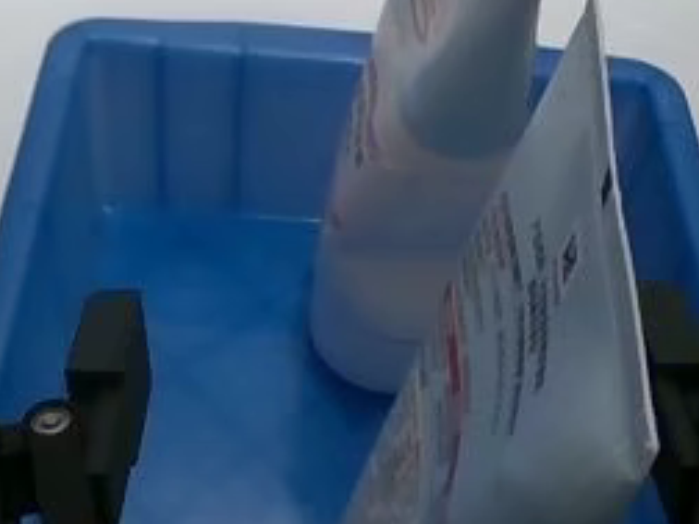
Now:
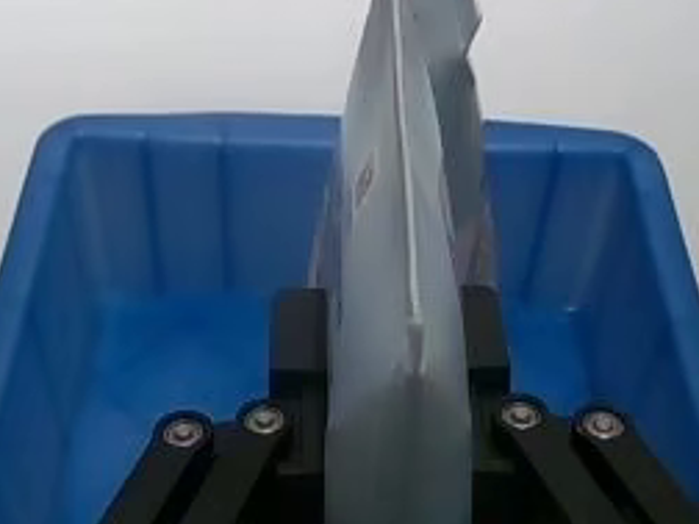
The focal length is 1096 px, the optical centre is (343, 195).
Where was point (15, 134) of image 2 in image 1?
[15, 38]
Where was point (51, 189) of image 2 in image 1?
[63, 94]
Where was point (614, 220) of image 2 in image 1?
[632, 150]
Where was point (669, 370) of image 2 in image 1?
[690, 301]
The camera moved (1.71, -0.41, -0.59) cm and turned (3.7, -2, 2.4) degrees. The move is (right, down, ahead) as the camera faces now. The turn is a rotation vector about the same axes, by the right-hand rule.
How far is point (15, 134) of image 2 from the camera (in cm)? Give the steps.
Same point in image 1: (15, 38)
Lens distortion: small
Corrected for the turn = (15, 38) rotated by (-3.7, 2, -2.4) degrees = (54, 124)
Disparity in x = 54 − 15 = 39 px
Pixels from centre = 54 − 343 = -289 px
Depth = (focal length × move right − pixels from centre × move ahead) / disparity = (1096 × 1.71 − (-289) × (-0.59)) / 39 = (1874.16 − 170.51) / 39 = 1703.65 / 39 = 43.7 cm
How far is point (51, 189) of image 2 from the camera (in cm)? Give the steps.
Same point in image 1: (63, 94)
Lens distortion: small
Corrected for the turn = (63, 94) rotated by (-3.7, 2, -2.4) degrees = (102, 176)
Disparity in x = 102 − 51 = 51 px
Pixels from centre = 102 − 343 = -241 px
Depth = (focal length × move right − pixels from centre × move ahead) / disparity = (1096 × 1.71 − (-241) × (-0.59)) / 51 = (1874.16 − 142.19) / 51 = 1731.97 / 51 = 34.0 cm
